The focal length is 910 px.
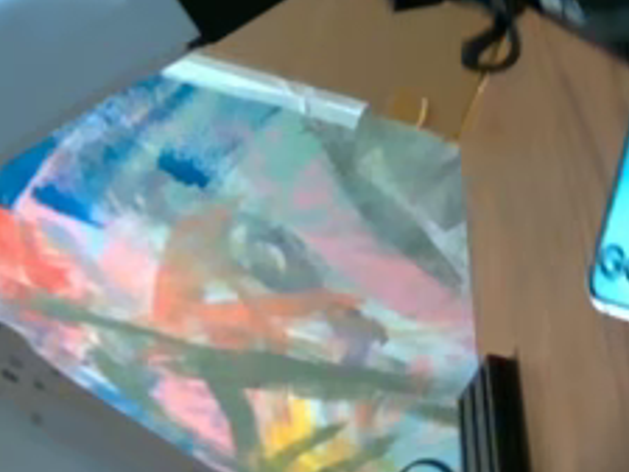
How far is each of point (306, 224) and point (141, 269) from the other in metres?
0.222

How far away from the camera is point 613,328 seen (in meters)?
0.518

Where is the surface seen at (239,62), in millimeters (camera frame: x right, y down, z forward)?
(-75, -177, 930)

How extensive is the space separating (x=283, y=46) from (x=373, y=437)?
2.213 feet

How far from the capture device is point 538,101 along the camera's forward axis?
0.730 metres

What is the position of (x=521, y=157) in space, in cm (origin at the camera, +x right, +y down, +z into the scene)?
(17.4, -6.6, 74.6)

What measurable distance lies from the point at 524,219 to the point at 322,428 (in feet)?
2.389

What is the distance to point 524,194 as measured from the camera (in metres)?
0.718

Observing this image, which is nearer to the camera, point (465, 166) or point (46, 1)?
point (46, 1)

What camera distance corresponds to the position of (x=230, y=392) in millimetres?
1311

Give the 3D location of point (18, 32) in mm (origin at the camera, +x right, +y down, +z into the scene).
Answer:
(-101, -70, 319)

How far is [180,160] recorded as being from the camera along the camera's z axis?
104.6 cm

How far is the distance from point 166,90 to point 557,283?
52.8cm

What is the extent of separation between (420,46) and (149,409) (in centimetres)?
70.8

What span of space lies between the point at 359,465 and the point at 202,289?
0.421 metres

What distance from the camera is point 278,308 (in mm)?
1195

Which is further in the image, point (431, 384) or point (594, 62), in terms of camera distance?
point (431, 384)

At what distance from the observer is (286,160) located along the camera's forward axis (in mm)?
1036

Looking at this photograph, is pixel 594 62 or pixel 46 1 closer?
pixel 46 1

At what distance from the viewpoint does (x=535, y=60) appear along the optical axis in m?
0.763

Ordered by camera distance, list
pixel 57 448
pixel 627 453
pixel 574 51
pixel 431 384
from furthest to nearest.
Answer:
pixel 431 384
pixel 574 51
pixel 627 453
pixel 57 448

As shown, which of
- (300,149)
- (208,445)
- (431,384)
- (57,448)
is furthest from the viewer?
(208,445)

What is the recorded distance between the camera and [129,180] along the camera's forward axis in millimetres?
1069
